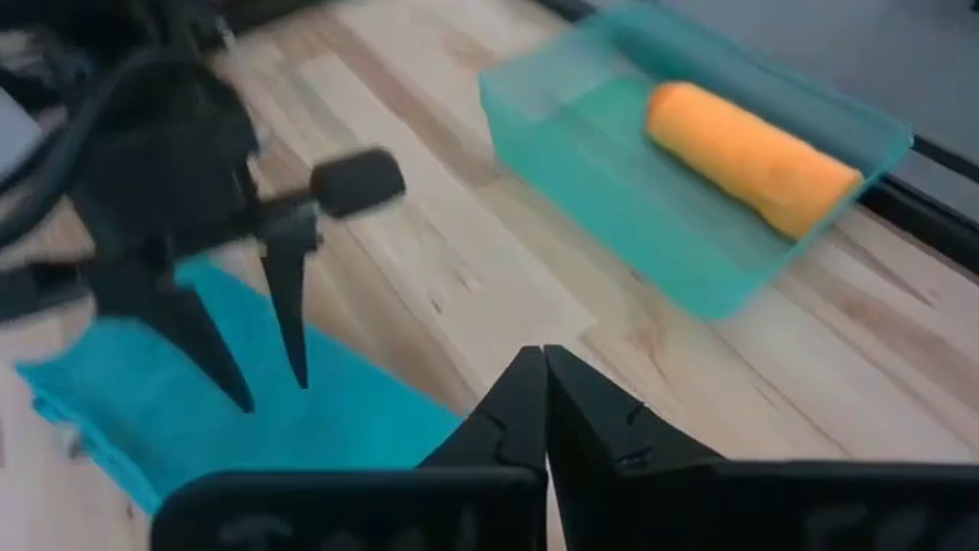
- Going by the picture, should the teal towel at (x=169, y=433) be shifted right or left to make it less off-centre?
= right
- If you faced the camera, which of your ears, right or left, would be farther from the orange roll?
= right
